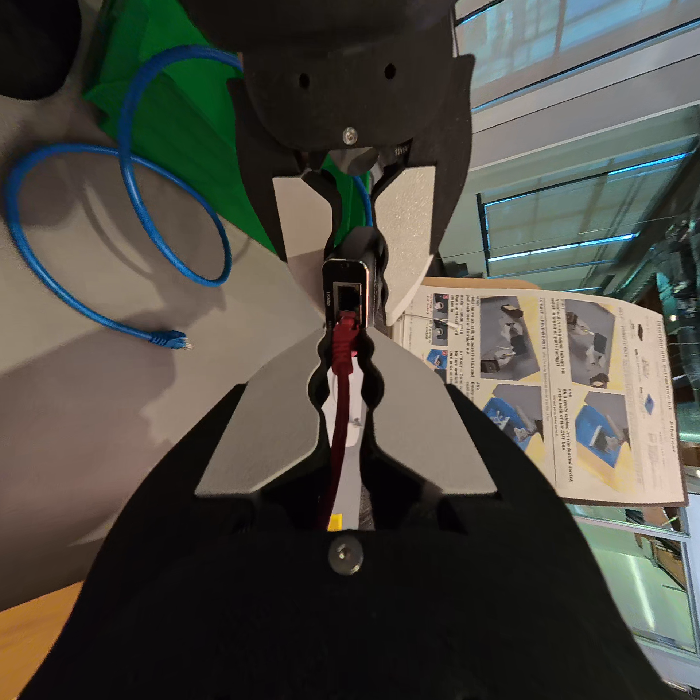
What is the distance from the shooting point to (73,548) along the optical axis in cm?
21.3

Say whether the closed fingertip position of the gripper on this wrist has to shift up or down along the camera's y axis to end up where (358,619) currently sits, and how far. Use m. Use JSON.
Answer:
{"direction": "down", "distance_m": 0.046}

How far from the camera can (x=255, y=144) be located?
0.395 feet

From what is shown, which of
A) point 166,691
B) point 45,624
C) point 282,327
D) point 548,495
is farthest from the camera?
point 282,327

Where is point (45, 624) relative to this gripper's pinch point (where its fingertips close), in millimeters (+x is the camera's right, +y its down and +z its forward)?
(-171, 162, 21)

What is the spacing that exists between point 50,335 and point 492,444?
28.1 cm

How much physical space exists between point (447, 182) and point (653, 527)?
4248mm

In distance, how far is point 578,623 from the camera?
0.043 metres

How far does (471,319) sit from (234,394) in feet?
1.360

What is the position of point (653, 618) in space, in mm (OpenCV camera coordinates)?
(2877, 2545, 2787)

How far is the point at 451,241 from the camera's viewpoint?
4714mm

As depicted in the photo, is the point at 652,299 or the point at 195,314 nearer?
the point at 195,314

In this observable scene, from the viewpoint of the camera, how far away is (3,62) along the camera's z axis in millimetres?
180

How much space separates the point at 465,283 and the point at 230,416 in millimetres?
444

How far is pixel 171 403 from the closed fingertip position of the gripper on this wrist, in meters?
0.223

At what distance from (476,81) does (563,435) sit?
133.82 inches

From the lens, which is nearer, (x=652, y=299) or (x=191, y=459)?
(x=191, y=459)

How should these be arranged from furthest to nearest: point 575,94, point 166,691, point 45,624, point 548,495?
1. point 575,94
2. point 45,624
3. point 548,495
4. point 166,691

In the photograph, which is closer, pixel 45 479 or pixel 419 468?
pixel 419 468

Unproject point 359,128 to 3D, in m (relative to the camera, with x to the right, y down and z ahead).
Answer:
(0.004, -0.084, 0.111)

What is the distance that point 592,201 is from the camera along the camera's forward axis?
3.820m

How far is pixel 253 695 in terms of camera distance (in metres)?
0.037

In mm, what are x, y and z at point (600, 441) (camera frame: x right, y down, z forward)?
(332, 121, 390)

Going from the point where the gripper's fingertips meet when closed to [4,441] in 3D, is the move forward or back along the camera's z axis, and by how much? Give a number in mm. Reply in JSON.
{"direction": "forward", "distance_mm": 41}

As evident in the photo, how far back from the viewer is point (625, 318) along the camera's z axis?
1.439ft

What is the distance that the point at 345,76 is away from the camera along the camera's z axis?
10.2 centimetres

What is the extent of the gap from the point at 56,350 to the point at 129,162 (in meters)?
0.140
